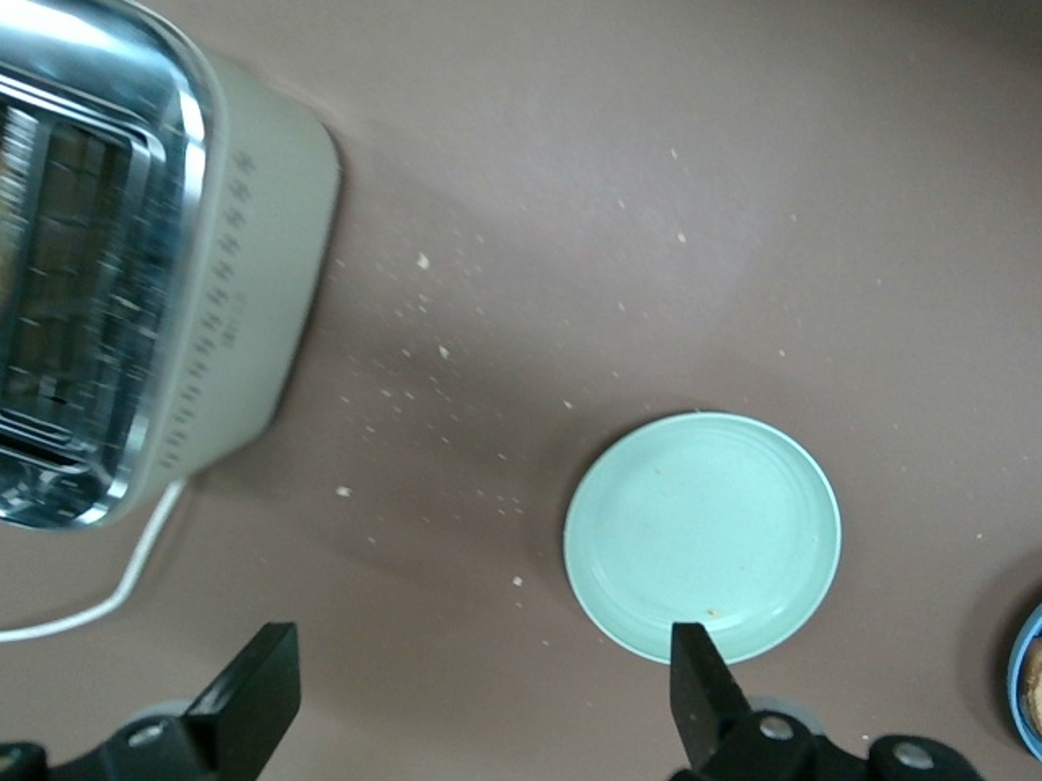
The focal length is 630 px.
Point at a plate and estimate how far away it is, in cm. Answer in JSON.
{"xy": [704, 519], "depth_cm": 47.1}
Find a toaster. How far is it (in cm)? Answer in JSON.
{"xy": [168, 187], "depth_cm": 26.6}
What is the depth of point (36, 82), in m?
0.259
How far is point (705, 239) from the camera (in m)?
0.434
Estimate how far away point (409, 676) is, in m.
0.516
